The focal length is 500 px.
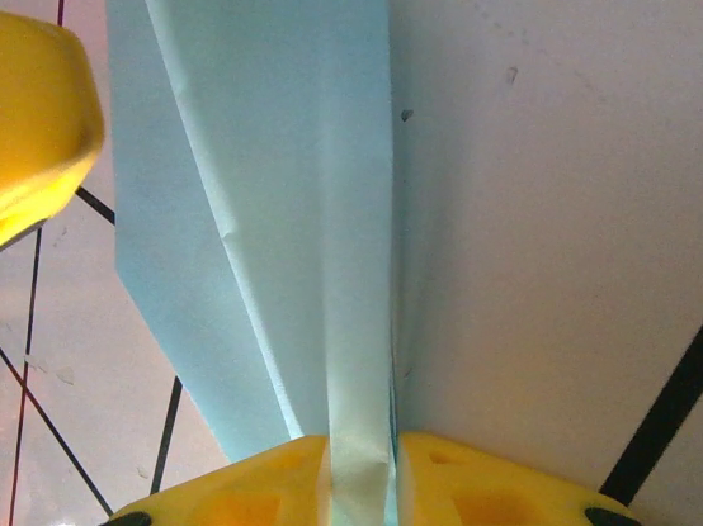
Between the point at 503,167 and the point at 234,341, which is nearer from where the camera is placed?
the point at 503,167

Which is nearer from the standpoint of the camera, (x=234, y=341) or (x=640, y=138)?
(x=640, y=138)

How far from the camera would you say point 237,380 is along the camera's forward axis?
121mm

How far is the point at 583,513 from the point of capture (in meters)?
0.061

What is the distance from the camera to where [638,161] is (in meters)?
0.067

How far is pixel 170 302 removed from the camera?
0.138 metres

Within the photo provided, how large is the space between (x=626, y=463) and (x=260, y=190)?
0.269 ft

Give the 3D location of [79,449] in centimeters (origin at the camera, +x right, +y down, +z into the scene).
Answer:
(-10.2, 7.0, 18.5)

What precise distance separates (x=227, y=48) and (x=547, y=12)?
0.067m

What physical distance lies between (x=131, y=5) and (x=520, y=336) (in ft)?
0.437

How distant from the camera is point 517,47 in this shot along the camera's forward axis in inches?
2.97

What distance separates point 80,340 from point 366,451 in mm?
129

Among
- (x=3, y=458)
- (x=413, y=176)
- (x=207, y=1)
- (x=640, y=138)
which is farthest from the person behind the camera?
(x=3, y=458)

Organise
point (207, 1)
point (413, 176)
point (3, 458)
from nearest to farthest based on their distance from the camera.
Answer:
point (413, 176) → point (207, 1) → point (3, 458)

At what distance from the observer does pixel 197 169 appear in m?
0.123

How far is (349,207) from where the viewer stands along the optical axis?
0.306 ft

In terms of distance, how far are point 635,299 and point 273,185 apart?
6.9 centimetres

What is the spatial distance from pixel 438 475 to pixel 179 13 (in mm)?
117

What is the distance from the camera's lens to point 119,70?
14.4 cm

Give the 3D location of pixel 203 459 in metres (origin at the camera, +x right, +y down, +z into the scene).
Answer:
(-0.040, 0.054, 0.135)

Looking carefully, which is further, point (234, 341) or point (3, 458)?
point (3, 458)

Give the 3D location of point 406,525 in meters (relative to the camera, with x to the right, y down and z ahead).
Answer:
(0.009, 0.044, 0.083)

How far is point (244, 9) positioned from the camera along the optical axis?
106mm
